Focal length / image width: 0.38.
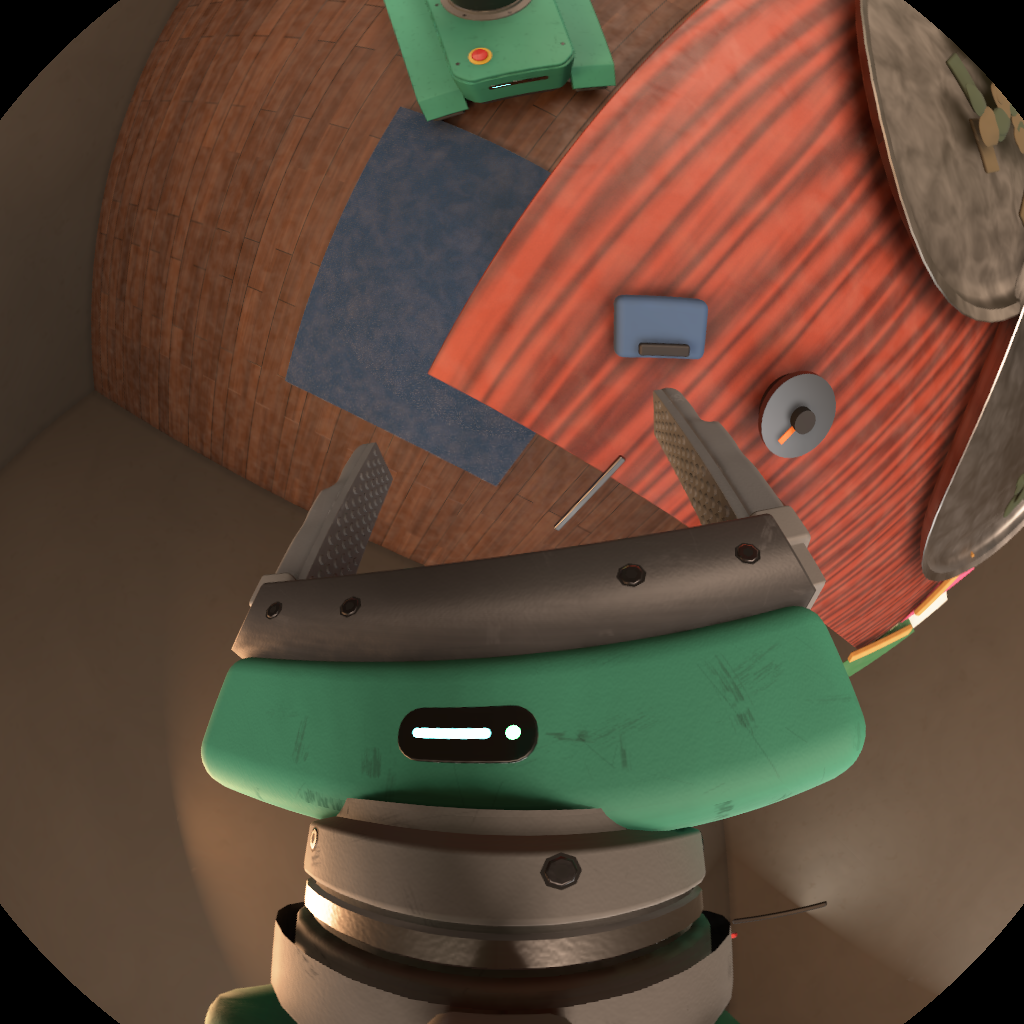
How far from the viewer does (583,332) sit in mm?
338

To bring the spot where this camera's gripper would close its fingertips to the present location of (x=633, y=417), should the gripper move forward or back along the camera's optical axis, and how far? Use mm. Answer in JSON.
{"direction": "forward", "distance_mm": 243}

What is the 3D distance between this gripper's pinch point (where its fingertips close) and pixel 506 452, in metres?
1.152

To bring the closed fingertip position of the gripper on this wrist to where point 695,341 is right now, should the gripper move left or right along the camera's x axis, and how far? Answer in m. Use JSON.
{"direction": "right", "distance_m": 0.170}

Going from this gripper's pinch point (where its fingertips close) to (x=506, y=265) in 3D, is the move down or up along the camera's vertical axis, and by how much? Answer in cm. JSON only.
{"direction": "up", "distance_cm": 19.0}

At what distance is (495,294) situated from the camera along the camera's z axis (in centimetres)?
31.8

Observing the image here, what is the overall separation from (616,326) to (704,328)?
0.085 metres

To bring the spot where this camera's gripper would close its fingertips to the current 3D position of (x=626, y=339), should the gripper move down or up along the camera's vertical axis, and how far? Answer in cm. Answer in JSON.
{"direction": "up", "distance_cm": 12.6}

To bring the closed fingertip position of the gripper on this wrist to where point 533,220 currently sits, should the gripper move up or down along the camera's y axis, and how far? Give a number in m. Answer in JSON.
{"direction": "up", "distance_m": 0.222}

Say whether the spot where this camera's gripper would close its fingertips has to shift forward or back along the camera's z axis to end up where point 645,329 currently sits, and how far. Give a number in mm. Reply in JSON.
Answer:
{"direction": "forward", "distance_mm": 160}

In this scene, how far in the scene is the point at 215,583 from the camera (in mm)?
1097

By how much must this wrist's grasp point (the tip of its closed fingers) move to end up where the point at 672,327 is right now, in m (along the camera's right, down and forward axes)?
(0.145, -0.137, 0.156)

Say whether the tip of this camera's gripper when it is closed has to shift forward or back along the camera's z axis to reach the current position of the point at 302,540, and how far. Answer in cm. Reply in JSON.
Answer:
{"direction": "back", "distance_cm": 4.1}

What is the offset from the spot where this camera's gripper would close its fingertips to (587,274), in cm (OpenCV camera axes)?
(6.7, -18.3, 15.1)

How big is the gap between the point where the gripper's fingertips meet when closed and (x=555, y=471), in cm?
121.1

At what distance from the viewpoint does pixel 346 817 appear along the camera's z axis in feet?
0.120

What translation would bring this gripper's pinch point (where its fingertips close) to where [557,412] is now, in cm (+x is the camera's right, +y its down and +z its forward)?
(4.7, -7.4, 24.6)

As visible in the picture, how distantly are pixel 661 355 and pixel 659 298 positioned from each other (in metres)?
0.053

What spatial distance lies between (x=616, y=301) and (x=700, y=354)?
96 mm

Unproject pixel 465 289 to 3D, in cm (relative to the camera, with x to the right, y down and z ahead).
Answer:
(-12.8, -61.1, 94.3)
